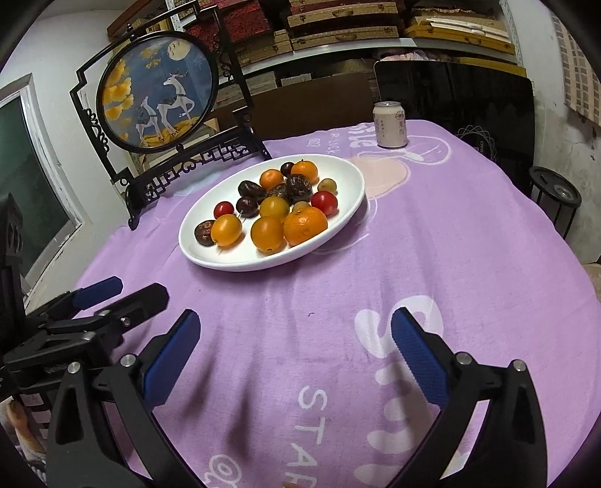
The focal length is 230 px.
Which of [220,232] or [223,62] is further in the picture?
[223,62]

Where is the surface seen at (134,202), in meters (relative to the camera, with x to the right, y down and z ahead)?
(-0.422, -0.110, 0.482)

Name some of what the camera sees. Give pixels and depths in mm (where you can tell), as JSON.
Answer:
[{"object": "white plate", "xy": [349, 195]}, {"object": "black stool", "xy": [555, 198]}, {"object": "black-framed round deer screen", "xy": [162, 98], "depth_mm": 379}, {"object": "drink can", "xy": [390, 125], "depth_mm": 371}]

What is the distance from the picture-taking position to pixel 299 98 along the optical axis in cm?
98.3

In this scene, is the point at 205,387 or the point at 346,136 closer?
the point at 205,387

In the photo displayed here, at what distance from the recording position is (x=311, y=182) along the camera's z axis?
0.338m

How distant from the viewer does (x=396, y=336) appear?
105mm

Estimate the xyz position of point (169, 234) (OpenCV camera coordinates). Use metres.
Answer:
(-0.229, -0.020, 0.369)

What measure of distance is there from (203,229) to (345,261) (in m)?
0.182

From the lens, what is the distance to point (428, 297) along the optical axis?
6.26 inches

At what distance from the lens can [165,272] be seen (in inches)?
11.19

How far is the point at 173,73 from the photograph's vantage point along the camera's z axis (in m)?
0.354

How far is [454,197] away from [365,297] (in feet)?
0.603

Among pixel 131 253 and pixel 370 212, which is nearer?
pixel 370 212

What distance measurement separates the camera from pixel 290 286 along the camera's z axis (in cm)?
21.6

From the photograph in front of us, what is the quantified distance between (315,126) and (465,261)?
3.551 ft

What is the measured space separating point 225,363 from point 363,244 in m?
0.176

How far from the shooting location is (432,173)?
291 mm
